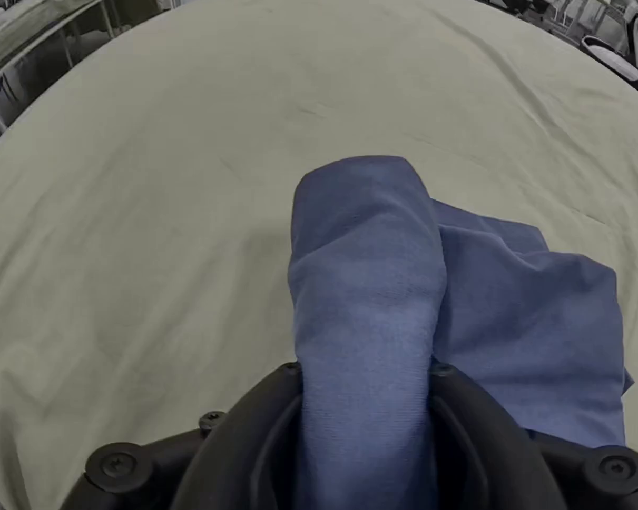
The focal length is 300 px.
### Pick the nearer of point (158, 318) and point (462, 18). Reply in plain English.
point (158, 318)

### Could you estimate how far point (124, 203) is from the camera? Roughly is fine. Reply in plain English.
19 cm from the camera.

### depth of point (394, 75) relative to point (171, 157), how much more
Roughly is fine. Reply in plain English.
Estimated 6 cm.

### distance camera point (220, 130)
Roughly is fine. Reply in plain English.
Somewhere near 22 cm.

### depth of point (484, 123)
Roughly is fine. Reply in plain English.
That's 24 cm.

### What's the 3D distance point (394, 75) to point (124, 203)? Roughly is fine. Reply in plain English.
About 28 cm.

